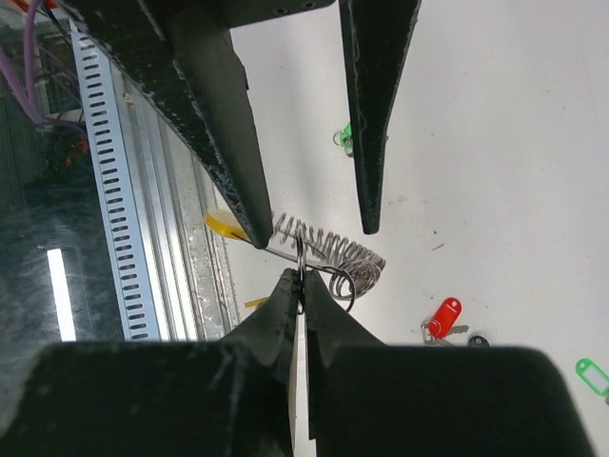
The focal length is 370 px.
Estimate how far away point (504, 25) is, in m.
0.424
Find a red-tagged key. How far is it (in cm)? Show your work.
Position in the image: (449, 309)
Opposite edges: (433, 335), (457, 299)
Size in the image = √((457 − 433)² + (335 − 299)²) = 43 px
Physical size ≈ 4.9 cm
Distance from the camera = focal length × physical size ÷ size in the image = 370 × 4.9 ÷ 43 = 42.2 cm
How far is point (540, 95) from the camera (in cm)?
42.3
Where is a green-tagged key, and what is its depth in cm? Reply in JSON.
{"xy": [586, 368], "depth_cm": 41.3}
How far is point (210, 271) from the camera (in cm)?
40.8
